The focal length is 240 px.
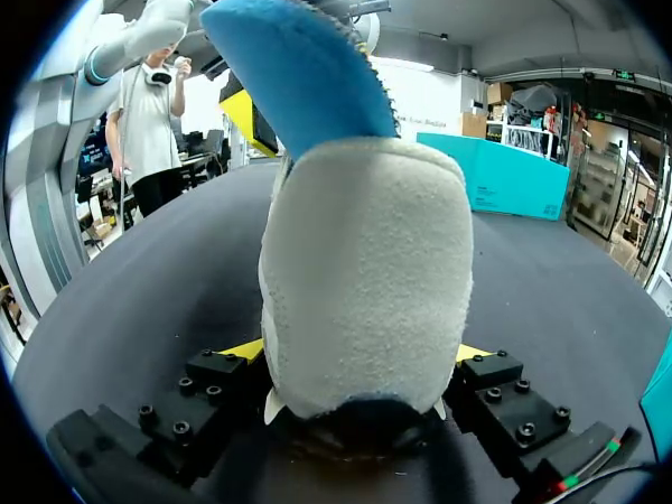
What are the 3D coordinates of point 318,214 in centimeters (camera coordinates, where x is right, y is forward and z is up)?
(-0.4, 5.8, 0.9)

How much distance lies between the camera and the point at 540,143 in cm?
202.9

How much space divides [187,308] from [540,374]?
274 mm

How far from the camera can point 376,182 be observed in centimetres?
5.5

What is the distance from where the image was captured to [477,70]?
10.167 feet

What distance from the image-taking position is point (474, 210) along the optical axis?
389 mm

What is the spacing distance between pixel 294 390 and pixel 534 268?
299 mm

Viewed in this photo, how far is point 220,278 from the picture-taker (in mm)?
203

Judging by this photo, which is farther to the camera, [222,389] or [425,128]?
[425,128]

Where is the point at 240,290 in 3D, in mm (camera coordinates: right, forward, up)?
(-83, 189, -33)

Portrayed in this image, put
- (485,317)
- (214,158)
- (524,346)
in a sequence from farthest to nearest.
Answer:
(214,158)
(485,317)
(524,346)

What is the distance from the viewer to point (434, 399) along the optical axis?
62 mm

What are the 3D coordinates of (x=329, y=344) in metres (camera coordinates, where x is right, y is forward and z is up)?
(-0.002, 0.058, -0.024)

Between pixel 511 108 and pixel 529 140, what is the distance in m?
0.69

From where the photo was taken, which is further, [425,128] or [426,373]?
[425,128]

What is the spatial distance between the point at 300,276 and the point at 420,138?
2.304 feet

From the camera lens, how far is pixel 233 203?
0.41 meters

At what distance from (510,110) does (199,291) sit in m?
4.32

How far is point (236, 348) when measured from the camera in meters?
0.09

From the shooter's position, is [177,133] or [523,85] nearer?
[177,133]

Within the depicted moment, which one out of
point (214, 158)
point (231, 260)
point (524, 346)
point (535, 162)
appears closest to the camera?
point (524, 346)

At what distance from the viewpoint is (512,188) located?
36.0 cm

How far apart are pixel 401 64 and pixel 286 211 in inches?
204.99
